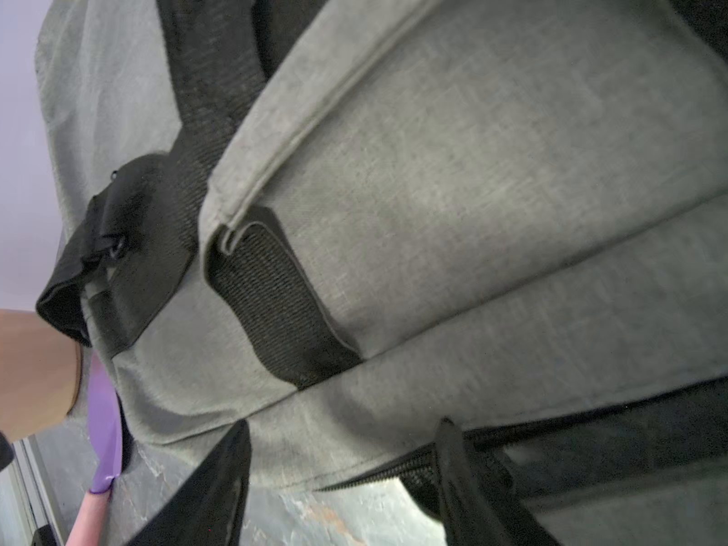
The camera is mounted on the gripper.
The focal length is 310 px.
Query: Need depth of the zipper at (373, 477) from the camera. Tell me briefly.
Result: Its depth is about 10.5 centimetres.
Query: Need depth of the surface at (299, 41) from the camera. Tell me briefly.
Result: Its depth is about 6.9 centimetres.
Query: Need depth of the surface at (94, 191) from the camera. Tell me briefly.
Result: Its depth is about 17.6 centimetres.
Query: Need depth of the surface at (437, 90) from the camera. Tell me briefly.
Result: Its depth is about 7.3 centimetres.
